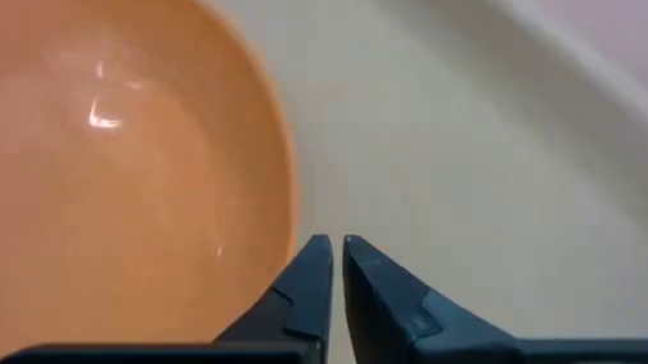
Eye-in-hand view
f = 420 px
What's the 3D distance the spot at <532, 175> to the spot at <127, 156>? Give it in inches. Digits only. 8.9
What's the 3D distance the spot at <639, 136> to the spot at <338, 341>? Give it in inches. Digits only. 7.7
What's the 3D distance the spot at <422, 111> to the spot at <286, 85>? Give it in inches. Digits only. 3.2
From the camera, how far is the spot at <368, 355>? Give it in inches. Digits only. 3.2
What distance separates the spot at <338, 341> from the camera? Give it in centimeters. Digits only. 21.4
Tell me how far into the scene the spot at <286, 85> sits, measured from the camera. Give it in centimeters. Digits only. 24.0
